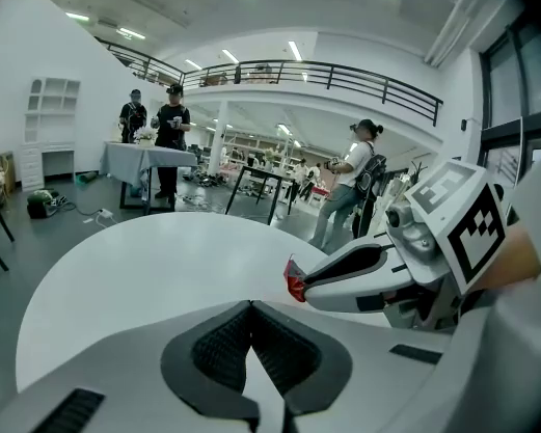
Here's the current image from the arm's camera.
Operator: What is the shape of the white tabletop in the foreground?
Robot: Round
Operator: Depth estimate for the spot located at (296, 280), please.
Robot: 0.17 meters
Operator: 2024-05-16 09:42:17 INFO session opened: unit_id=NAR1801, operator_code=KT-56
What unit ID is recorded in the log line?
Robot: The unit ID recorded in the log line is NAR1801.
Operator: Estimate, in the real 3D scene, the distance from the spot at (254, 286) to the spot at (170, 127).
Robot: 2.32 meters
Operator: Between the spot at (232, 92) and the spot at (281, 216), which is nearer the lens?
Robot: the spot at (281, 216)
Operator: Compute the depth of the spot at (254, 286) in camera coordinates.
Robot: 0.22 meters
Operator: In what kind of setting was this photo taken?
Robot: The photo was taken in a large indoor workspace with an upper level bordered by a railing.
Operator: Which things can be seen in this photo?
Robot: The photo shows gripper jaws, a white table, a cube-like object with black-and-white markers, several people, a cloth-covered table, a white shelving unit and a dark railing.
